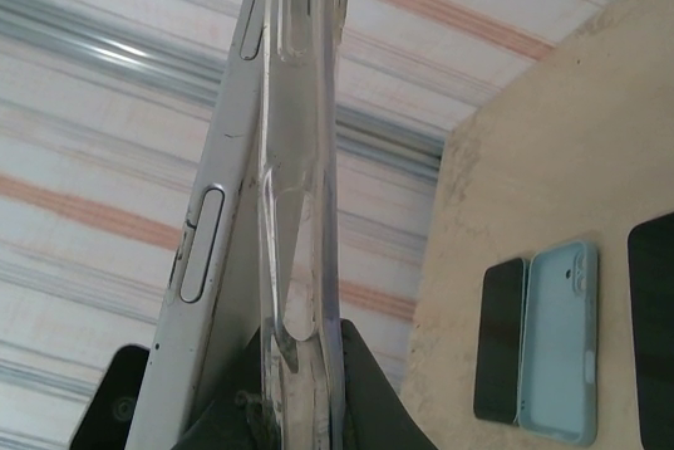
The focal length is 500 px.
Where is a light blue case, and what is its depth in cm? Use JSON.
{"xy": [559, 338], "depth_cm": 38.8}
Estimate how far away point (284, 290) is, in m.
0.074
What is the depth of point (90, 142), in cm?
73.7
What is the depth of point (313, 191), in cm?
7.8
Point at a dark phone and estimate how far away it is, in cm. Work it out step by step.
Position in the image: (496, 338)
Edge pixels: (493, 421), (507, 260)
Size in pixels = √((507 − 493)² + (421 − 260)²) = 162 px
Real size ≈ 14.7 cm
Distance from the camera = focal length × real size / size in pixels = 500 × 14.7 / 162 = 45.4 cm
